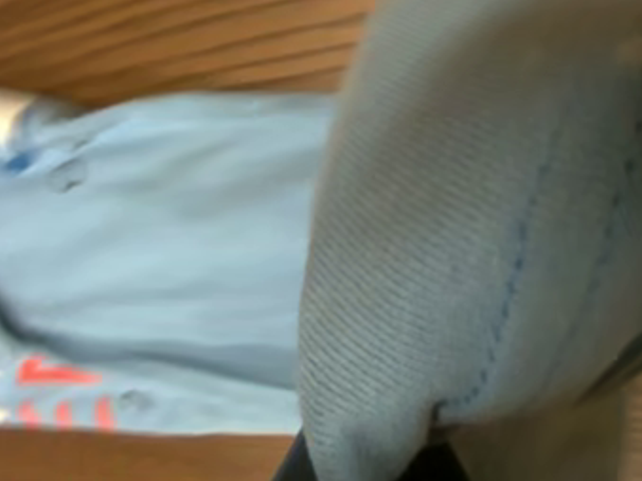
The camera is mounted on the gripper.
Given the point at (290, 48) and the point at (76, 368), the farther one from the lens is the point at (76, 368).
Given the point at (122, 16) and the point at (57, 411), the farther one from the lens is the point at (57, 411).
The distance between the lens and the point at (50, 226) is 304 millimetres.
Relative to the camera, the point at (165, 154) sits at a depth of 273 millimetres.
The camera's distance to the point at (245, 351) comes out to 285 millimetres.
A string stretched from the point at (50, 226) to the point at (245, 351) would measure 113 millimetres.
